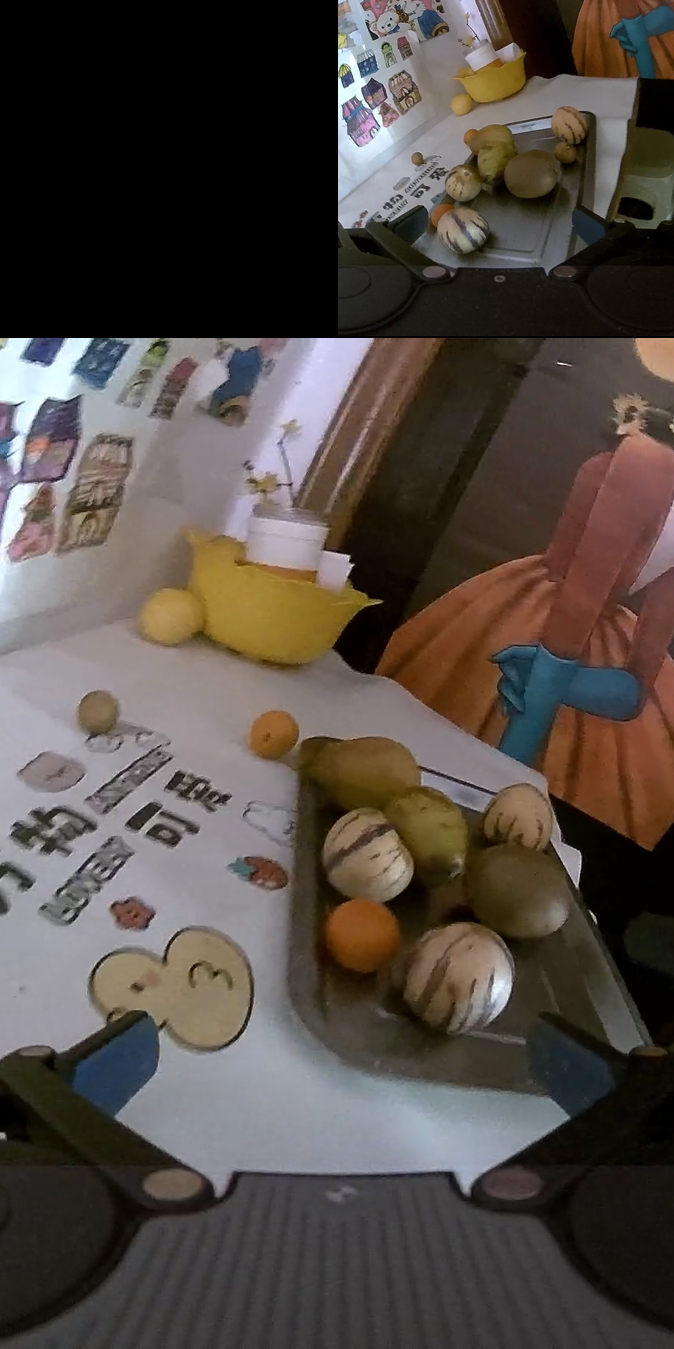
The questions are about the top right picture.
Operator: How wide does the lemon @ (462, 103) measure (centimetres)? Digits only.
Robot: 6.3
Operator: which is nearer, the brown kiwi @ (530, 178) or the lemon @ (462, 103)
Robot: brown kiwi
